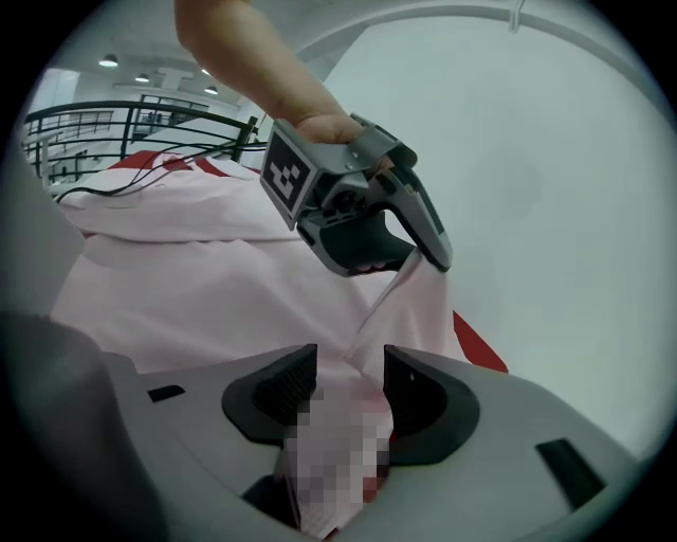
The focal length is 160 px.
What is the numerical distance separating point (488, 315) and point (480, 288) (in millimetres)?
82

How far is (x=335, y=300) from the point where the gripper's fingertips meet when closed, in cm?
6.8

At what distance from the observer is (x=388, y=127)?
49.1 centimetres

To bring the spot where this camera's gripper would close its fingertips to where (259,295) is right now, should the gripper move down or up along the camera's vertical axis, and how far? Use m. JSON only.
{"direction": "up", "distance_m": 0.029}

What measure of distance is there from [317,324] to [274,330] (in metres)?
0.041

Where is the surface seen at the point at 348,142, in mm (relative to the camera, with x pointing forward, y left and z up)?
(111, -2, 104)

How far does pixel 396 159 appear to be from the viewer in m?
0.133

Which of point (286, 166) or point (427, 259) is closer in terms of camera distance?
point (286, 166)

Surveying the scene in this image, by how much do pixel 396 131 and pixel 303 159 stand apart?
2.070 feet

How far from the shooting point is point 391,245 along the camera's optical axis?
0.163 meters

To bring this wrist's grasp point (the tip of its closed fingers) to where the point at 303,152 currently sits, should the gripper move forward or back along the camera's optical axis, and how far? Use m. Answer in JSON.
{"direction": "back", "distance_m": 0.023}

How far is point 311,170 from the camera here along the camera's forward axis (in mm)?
88

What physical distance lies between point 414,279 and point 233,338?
153 millimetres

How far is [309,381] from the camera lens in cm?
8.8

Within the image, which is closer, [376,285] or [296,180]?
[296,180]

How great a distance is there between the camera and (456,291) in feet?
1.329

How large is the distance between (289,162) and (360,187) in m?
0.052

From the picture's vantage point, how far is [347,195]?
0.363 feet

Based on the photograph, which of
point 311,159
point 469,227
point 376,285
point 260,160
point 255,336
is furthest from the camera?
point 260,160

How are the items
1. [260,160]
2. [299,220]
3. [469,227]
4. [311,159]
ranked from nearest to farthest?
[311,159], [299,220], [469,227], [260,160]

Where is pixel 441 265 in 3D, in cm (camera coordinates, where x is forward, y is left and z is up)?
(13.4, -8.8, 0.3)

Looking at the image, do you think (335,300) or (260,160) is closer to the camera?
(335,300)

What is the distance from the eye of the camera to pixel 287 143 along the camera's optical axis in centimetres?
8.6

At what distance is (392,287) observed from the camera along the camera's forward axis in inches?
5.55

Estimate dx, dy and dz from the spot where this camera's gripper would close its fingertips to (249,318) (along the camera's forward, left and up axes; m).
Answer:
(0.004, 0.069, 0.014)

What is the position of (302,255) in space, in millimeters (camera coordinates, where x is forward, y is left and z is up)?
(215, 60, 18)

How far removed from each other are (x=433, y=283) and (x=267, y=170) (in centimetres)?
17.4
